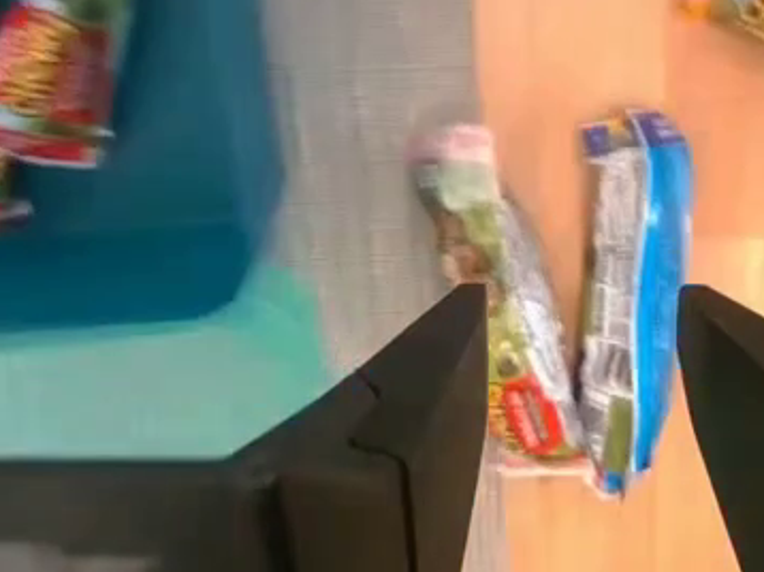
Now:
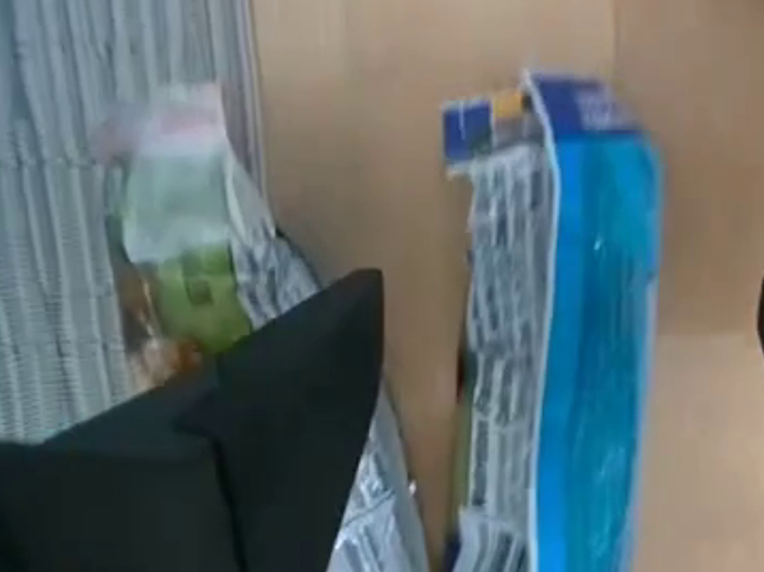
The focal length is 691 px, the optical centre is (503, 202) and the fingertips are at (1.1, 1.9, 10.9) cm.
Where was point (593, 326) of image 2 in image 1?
[662, 237]
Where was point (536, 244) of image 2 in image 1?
[636, 196]
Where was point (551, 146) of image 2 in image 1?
[645, 150]
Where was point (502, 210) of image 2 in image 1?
[617, 180]
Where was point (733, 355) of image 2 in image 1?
[734, 246]
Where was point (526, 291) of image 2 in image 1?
[629, 219]
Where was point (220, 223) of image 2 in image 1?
[487, 190]
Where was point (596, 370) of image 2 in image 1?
[663, 258]
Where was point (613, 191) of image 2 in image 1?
[672, 170]
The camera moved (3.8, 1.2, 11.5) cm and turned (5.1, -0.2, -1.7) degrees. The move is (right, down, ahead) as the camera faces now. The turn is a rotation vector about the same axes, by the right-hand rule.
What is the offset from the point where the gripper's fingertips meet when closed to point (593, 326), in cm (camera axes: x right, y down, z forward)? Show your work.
Match in image 1: (662, 237)
Lens distortion: small
Without the rotation = (662, 237) rotated by (-5.1, 0.2, 1.7) degrees = (664, 304)
Shift in x = 664 - 593 = 71 px
Pixels from centre = 664 - 503 = 161 px
Depth = (focal length * move right - pixels from centre * move ahead) / shift = (691 * 3.8 - 161 * 11.5) / 71 = (2625.8 - 1851.5) / 71 = 774.3 / 71 = 10.9 cm
Right of the camera = (x - centre x) * depth / focal length = (593 - 503) * 10.9 / 691 = 1.4 cm
Down from the camera = (y - centre y) * depth / focal length = (326 - 202) * 10.9 / 691 = 2.0 cm
Offset = (right, down, depth) - fingertips = (1.4, 2.0, 10.9) - (1.1, 1.9, 10.9) = (0.3, 0.1, 0.0) cm
Between the fingers? yes
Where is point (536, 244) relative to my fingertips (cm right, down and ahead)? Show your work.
Match in image 1: (636, 196)
Lens distortion: small
Without the rotation = (636, 196) rotated by (-5.1, 0.2, 1.7) degrees = (638, 262)
Shift in x = 638 - 536 = 102 px
Pixels from centre = 638 - 503 = 135 px
Depth = (focal length * move right - pixels from centre * move ahead) / shift = (691 * 3.8 - 135 * 11.5) / 102 = (2625.8 - 1552.5) / 102 = 1073.3 / 102 = 10.5 cm
Right of the camera = (x - centre x) * depth / focal length = (536 - 503) * 10.5 / 691 = 0.5 cm
Down from the camera = (y - centre y) * depth / focal length = (244 - 202) * 10.5 / 691 = 0.6 cm
Offset = (right, down, depth) - fingertips = (0.5, 0.6, 10.5) - (1.1, 1.9, 10.9) = (-0.6, -1.3, -0.4) cm
Between the fingers? maybe
